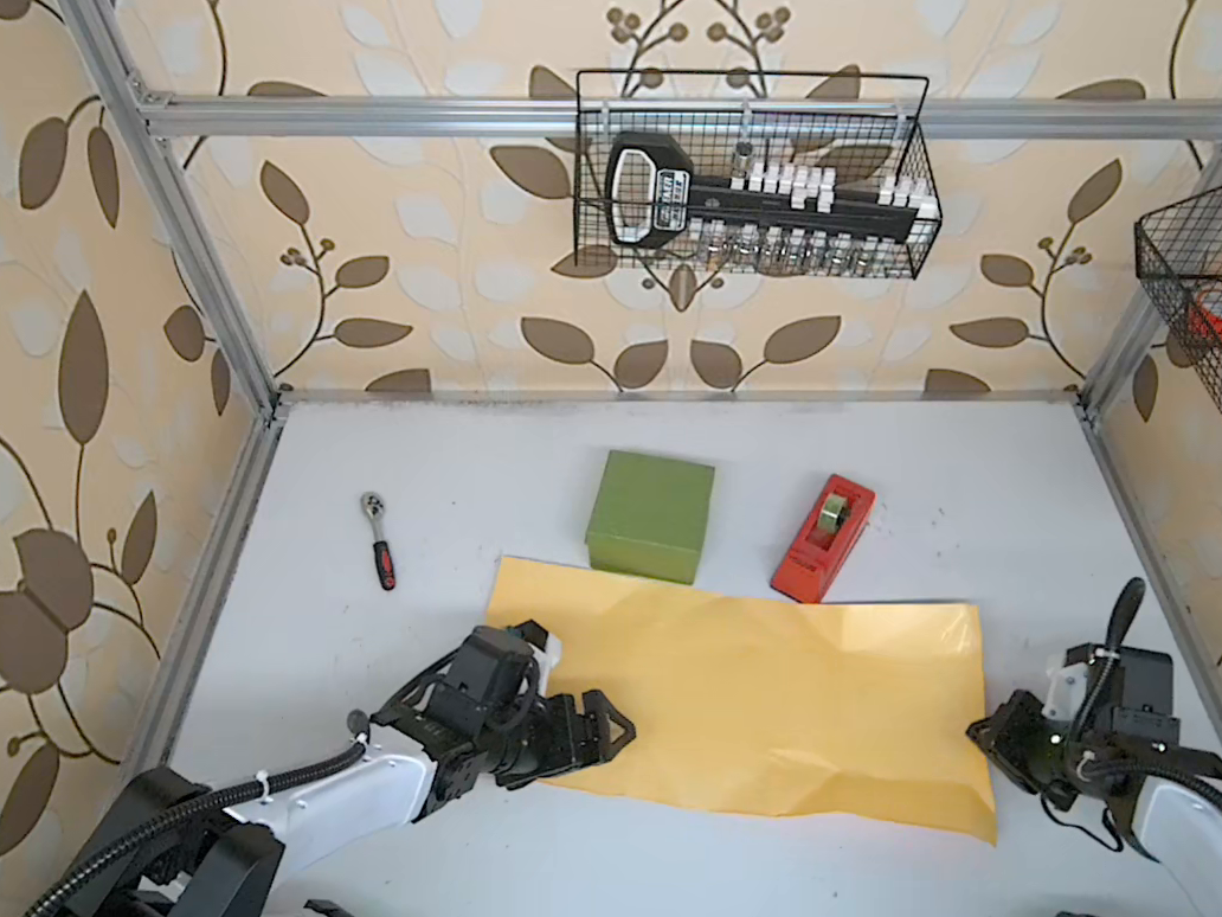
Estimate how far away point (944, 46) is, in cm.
88.6
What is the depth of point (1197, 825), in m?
0.55
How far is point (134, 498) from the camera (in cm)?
98.1
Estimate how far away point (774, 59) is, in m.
0.90
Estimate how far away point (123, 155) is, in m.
0.94
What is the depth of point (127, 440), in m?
0.93
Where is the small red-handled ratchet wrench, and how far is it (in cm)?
(373, 506), 109.2 cm
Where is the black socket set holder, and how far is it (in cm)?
(655, 193), 85.2 cm
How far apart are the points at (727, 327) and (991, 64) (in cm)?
42.4
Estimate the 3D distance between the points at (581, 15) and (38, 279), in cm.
57.8
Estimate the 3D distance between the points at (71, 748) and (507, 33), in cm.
83.5
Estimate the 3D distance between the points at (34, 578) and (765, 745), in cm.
71.5
